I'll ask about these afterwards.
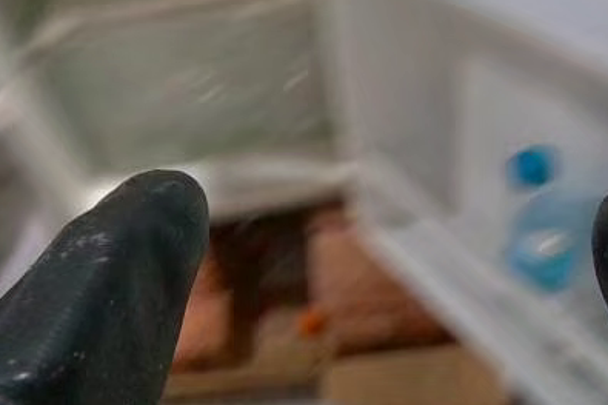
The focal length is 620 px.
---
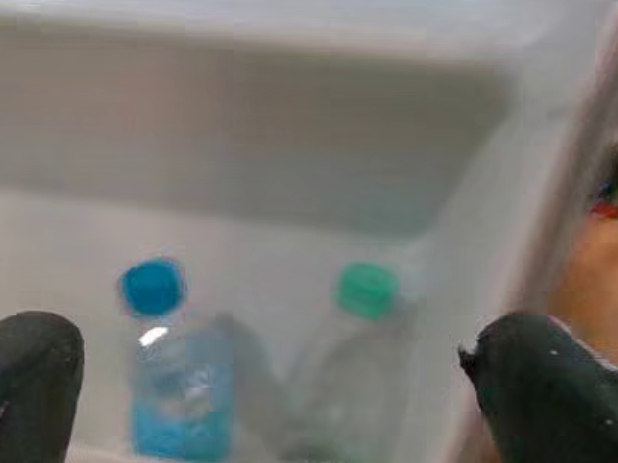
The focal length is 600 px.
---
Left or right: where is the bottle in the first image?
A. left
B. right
B
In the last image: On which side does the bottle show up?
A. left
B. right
A
